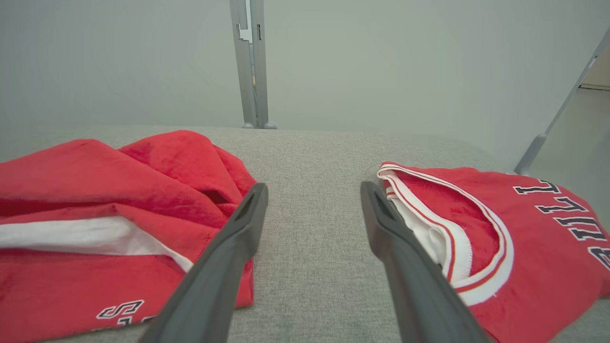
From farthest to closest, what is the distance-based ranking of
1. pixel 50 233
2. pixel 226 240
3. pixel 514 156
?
pixel 514 156 → pixel 50 233 → pixel 226 240

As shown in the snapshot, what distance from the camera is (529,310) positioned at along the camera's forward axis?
153 millimetres

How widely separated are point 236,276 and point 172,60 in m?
0.700

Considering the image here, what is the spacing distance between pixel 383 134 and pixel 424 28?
14.66 inches

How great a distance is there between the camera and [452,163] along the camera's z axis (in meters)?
0.338

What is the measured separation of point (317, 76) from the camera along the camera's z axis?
2.116 ft

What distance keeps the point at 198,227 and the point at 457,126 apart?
828 millimetres

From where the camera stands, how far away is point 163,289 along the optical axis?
0.533ft

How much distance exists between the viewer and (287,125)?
730 mm

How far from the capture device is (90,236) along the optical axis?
0.539ft

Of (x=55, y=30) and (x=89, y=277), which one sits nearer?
(x=89, y=277)

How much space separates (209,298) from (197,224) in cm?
12.1

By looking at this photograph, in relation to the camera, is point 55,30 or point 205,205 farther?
point 55,30

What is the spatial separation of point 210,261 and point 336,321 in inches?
5.08

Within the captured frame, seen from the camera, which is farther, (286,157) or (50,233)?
(286,157)

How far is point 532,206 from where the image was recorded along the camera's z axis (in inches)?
8.96

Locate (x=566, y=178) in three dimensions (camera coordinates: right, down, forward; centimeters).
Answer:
(104.0, 3.1, 87.8)

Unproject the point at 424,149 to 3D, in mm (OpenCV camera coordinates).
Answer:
(193, -34, 373)

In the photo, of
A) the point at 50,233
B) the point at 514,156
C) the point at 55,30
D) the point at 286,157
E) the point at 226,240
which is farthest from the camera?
the point at 514,156

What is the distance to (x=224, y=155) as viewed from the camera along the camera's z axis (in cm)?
22.4

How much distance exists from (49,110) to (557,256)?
1.116m

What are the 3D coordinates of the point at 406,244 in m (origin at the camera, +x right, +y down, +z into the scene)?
(0.032, 0.023, 0.073)

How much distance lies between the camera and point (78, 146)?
0.196m
